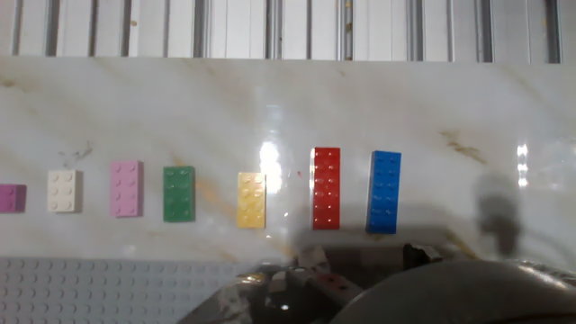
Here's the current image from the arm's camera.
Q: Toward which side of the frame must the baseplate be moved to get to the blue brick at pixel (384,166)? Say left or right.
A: Right.
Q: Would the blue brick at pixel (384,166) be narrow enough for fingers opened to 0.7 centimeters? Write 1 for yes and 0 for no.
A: 0
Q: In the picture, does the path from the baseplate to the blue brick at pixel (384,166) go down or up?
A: Up.
